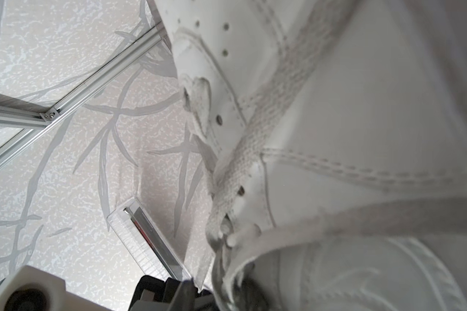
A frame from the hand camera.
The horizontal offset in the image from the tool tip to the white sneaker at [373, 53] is 0.037 m right.
